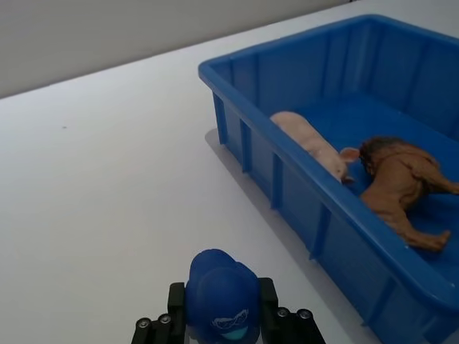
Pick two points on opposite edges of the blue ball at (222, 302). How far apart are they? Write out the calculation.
Actual size: about 3.7 cm
Edge pixels: (185, 302), (260, 302)
Size in the image = 260 - 185 = 75 px
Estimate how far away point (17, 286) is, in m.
0.20
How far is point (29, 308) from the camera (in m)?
0.19
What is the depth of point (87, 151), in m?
0.29
